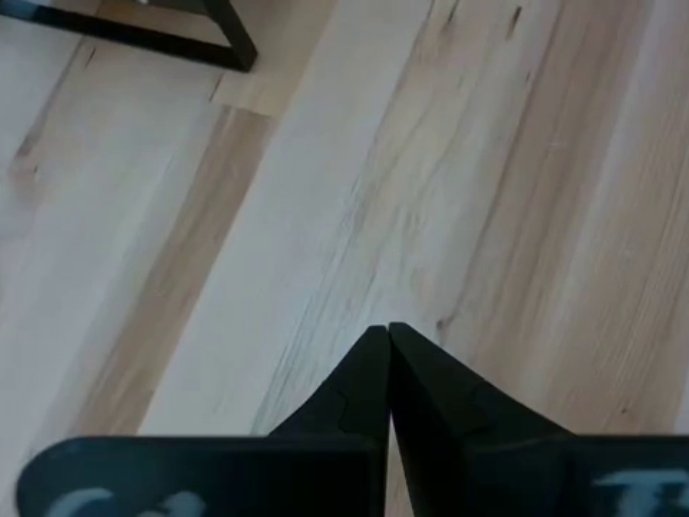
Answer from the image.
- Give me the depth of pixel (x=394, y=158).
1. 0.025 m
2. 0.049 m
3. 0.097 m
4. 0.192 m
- 4. 0.192 m
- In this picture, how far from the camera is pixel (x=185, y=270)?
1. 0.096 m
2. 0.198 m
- 2. 0.198 m
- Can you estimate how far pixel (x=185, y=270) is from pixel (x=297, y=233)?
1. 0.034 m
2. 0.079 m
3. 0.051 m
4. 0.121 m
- 3. 0.051 m
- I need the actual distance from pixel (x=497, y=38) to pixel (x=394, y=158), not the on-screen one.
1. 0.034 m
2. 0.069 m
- 2. 0.069 m
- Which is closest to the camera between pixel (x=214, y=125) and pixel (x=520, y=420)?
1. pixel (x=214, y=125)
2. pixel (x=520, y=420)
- 2. pixel (x=520, y=420)
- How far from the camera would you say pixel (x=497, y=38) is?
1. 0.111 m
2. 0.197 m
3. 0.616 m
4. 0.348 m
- 2. 0.197 m
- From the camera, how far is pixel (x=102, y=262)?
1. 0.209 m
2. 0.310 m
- 1. 0.209 m
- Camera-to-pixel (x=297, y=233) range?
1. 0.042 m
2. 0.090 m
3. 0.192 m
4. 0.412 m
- 3. 0.192 m
